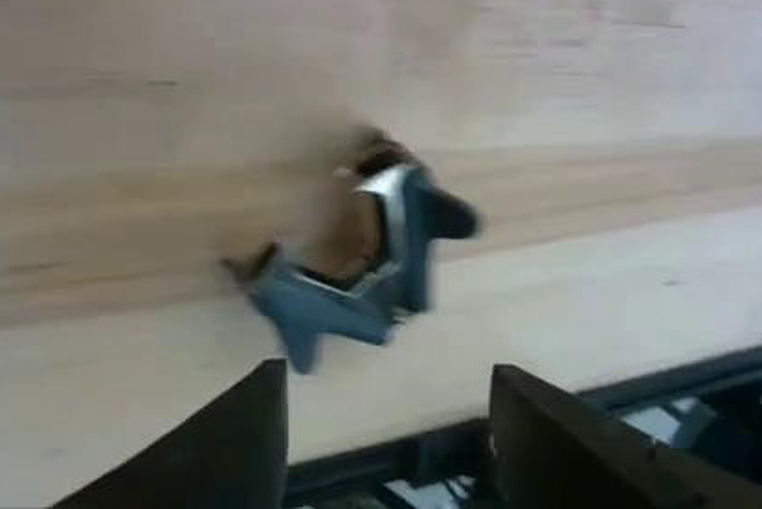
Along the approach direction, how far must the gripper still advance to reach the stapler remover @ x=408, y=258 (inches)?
1.9 inches
